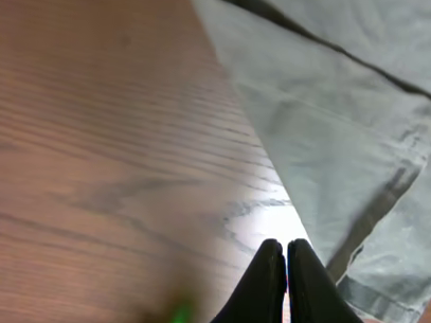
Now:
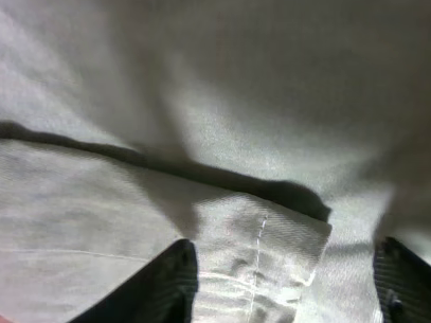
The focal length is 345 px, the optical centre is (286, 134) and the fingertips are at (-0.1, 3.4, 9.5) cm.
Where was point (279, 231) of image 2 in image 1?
out of view
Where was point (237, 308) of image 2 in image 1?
[387, 168]
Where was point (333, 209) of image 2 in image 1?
out of view
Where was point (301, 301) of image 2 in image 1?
[427, 159]
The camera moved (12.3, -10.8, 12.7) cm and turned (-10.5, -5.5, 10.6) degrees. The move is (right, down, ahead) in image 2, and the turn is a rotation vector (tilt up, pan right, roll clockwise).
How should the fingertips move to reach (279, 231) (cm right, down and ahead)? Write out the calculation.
Same point in image 1: out of view, so can't triangulate
Depth ≈ 9.8 cm
Right of the camera = (x - centre x) · depth / focal length = (279 - 286) · 9.8 / 345 = -0.2 cm
Down from the camera = (y - centre y) · depth / focal length = (231 - 134) · 9.8 / 345 = 2.8 cm
Offset = (right, down, depth) - fingertips = (-0.2, 2.8, 9.8) - (-0.1, 3.4, 9.5) = (-0.1, -0.6, 0.3) cm
Between the fingers? yes
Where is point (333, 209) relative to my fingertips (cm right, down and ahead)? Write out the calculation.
Same point in image 1: out of view, so can't triangulate
Depth ≈ 9.9 cm
Right of the camera = (x - centre x) · depth / focal length = (333 - 286) · 9.9 / 345 = 1.3 cm
Down from the camera = (y - centre y) · depth / focal length = (209 - 134) · 9.9 / 345 = 2.2 cm
Offset = (right, down, depth) - fingertips = (1.3, 2.2, 9.9) - (-0.1, 3.4, 9.5) = (1.4, -1.2, 0.4) cm
Between the fingers? maybe
